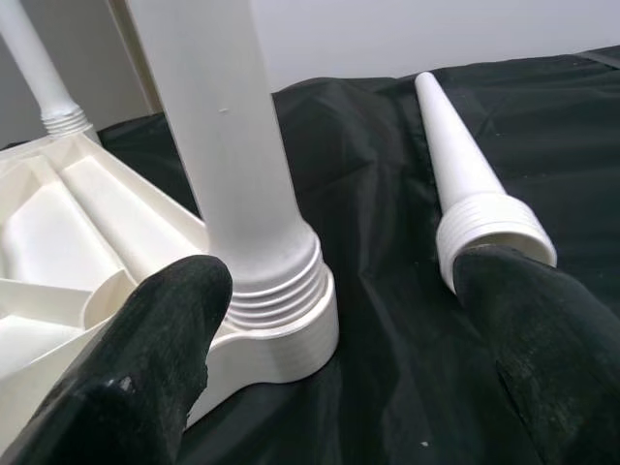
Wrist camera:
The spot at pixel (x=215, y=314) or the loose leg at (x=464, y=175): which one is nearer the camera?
The spot at pixel (x=215, y=314)

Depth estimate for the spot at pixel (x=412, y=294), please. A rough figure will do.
0.22m

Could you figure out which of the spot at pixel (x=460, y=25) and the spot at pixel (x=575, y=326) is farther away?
The spot at pixel (x=460, y=25)

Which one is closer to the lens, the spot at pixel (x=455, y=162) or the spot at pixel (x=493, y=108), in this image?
The spot at pixel (x=455, y=162)

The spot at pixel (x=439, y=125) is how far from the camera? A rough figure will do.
0.32m

